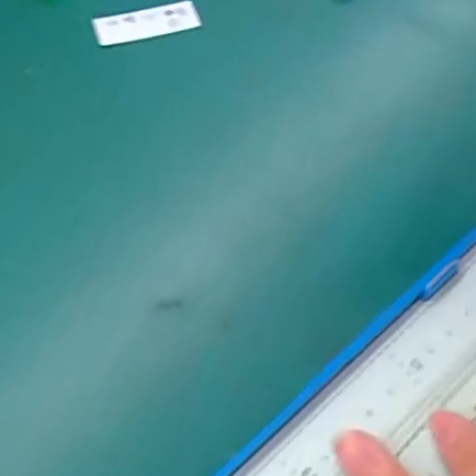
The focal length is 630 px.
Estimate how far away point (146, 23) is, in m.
0.296
